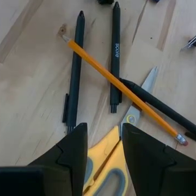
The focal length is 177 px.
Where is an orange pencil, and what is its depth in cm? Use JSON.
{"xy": [121, 86], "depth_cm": 18.7}
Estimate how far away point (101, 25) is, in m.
0.22
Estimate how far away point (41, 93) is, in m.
0.18
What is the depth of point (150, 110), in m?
0.19
